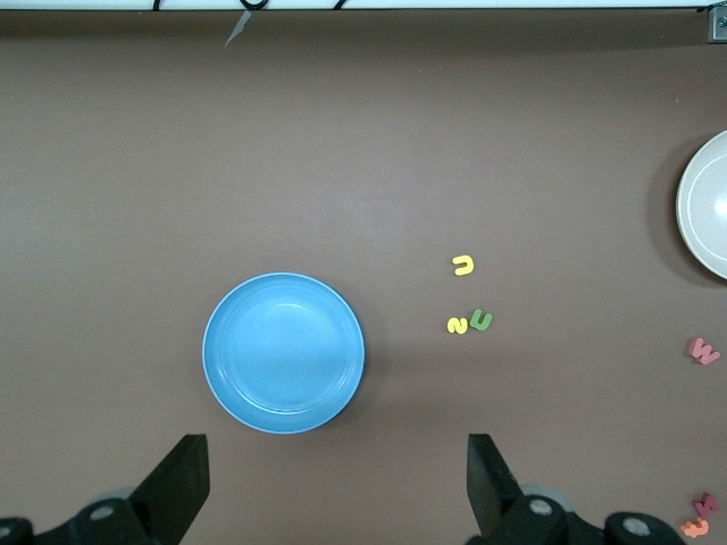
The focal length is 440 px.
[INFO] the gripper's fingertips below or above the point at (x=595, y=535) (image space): above
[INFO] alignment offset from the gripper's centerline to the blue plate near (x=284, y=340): left by 94 mm, then down by 51 mm
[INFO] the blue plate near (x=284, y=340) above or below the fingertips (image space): above
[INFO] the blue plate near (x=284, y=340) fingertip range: 403 mm
